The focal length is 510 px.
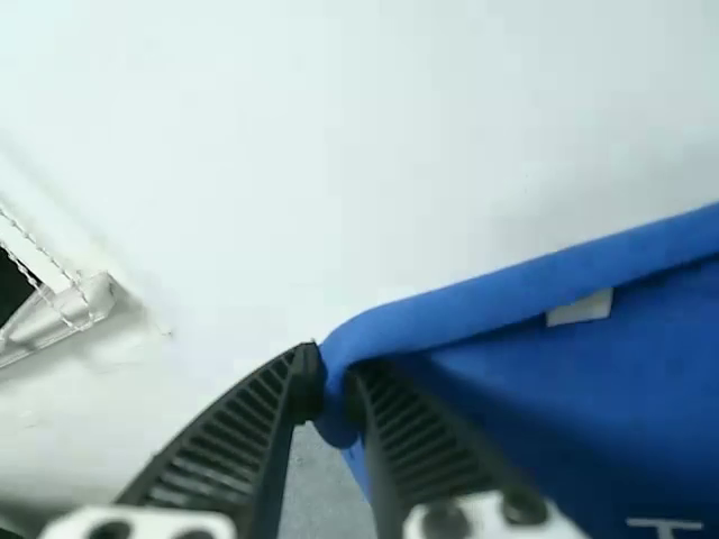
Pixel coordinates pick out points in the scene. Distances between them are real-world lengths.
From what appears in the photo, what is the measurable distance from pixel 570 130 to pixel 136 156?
0.343 m

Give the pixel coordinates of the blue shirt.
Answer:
(539, 372)

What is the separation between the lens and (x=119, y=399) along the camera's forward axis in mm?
586

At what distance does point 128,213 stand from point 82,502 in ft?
1.670

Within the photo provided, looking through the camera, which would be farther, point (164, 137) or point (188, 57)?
point (164, 137)

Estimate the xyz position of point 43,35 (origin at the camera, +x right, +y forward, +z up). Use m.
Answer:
(-0.212, 0.340, 0.158)

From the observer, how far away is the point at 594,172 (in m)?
0.425

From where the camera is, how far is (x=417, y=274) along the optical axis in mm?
489

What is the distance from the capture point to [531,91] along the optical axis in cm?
38.4

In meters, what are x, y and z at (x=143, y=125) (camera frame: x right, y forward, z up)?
(-0.162, 0.384, 0.110)

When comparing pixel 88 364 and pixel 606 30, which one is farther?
pixel 88 364

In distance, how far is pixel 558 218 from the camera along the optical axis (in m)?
0.453

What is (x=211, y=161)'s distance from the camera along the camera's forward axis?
0.405 metres

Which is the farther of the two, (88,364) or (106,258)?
(88,364)

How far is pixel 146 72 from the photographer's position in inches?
14.07

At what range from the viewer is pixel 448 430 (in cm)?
9.8

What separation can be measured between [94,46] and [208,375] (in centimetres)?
34.6

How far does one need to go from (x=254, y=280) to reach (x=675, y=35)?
1.282 feet
